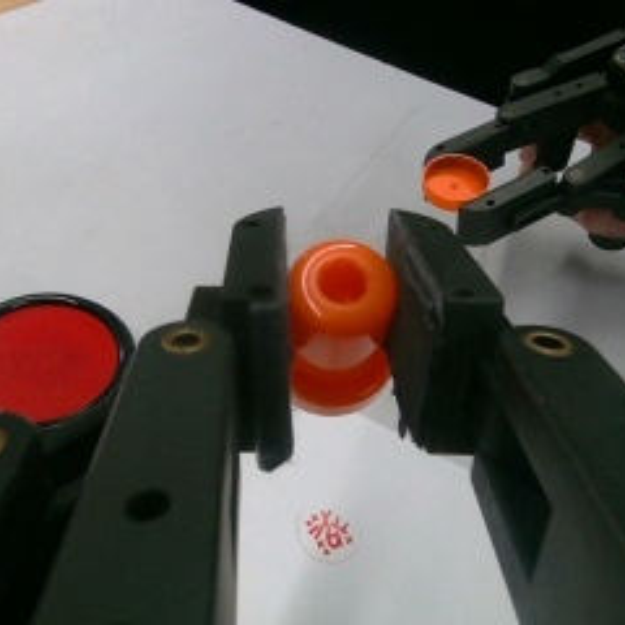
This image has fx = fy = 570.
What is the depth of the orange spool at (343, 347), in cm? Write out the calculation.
Real size ≈ 3.1 cm
Edges: (343, 240), (343, 412)
Apparent size = 412 - 240 = 172 px
Depth = focal length * real size / apparent size = 570 * 3.1 / 172 = 10.3 cm
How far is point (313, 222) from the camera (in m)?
0.321
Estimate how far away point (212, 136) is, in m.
0.361
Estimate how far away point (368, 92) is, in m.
0.446
